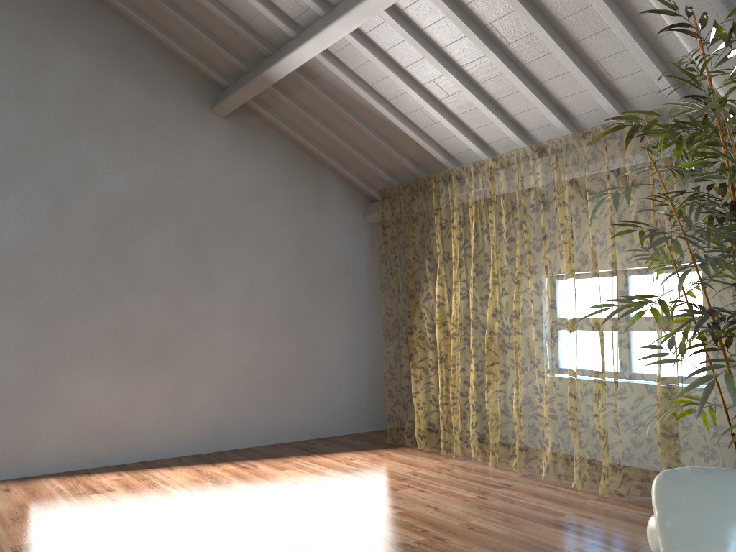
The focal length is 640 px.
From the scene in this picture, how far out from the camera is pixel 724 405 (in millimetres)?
2618

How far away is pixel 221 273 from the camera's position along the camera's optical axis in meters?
6.11

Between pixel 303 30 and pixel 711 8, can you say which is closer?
pixel 711 8

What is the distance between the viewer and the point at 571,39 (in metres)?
4.10

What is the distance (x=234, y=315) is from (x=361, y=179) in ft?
6.50

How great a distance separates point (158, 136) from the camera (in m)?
5.84

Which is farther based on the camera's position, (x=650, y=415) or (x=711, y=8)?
(x=650, y=415)

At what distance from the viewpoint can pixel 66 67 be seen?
541 cm

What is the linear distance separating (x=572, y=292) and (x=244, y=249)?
1536cm

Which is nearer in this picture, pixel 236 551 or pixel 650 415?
pixel 236 551

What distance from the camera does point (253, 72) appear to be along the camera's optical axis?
5504 mm

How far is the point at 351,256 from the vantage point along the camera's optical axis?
23.0 ft

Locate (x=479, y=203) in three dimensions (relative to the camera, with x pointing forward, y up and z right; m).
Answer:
(14.60, 1.65, 2.54)

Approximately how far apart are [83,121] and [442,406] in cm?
2000

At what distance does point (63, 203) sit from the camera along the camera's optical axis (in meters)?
5.33

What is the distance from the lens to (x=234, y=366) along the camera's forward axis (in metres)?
6.12

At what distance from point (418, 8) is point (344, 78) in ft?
3.50

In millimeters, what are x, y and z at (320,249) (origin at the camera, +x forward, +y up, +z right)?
(6785, 279, -501)

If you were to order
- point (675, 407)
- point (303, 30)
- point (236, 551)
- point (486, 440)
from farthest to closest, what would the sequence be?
point (486, 440), point (303, 30), point (236, 551), point (675, 407)

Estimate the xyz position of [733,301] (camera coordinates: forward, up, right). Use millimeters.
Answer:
(12774, -511, 7325)

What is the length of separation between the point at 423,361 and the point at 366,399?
963 centimetres

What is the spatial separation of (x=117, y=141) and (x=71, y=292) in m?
1.38

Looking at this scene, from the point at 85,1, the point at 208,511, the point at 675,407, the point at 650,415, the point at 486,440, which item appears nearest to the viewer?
the point at 675,407
